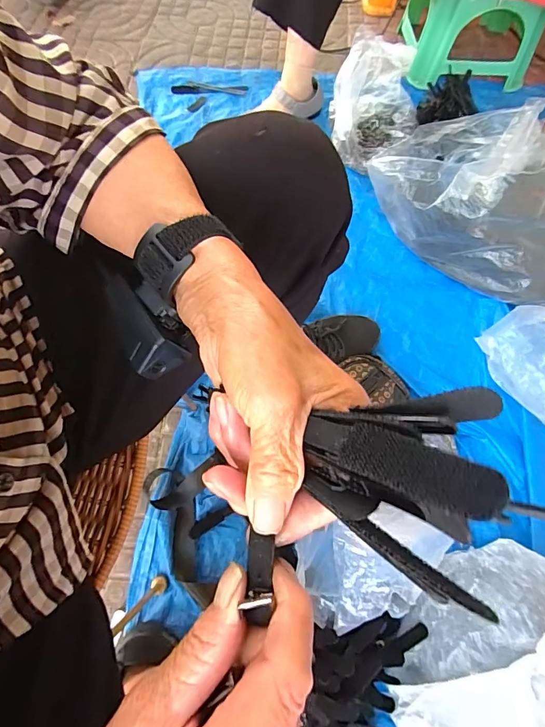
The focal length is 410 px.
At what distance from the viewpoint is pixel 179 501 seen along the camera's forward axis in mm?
634

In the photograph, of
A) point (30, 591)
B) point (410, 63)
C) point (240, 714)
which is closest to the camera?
point (240, 714)

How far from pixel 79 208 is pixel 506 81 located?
970 millimetres

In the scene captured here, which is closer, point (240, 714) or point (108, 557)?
point (240, 714)

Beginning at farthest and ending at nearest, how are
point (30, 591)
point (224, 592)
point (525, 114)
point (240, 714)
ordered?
1. point (525, 114)
2. point (30, 591)
3. point (224, 592)
4. point (240, 714)

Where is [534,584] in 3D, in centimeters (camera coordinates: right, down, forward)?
(34.1, 27.9, 55.5)

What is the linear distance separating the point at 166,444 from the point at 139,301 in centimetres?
48.1

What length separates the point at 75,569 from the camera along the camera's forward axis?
336mm

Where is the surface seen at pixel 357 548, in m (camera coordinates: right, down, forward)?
(0.098, 0.205, 0.487)

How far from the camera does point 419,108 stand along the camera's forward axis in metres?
0.797

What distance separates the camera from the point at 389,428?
15.0 centimetres

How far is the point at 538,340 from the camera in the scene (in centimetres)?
60.6

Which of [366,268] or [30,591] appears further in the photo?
[366,268]

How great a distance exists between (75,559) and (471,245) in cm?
68.8

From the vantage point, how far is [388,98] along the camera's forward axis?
78.3 centimetres

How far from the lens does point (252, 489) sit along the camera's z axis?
177 millimetres

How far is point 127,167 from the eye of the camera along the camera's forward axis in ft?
0.797

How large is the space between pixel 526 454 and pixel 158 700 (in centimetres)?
66.8

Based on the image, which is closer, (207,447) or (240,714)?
(240,714)

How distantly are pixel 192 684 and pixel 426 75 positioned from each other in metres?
1.023

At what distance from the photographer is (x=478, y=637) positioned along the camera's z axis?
0.540 metres

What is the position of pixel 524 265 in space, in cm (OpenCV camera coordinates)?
(41.6, -16.6, 65.0)

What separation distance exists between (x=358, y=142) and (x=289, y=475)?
0.812 metres
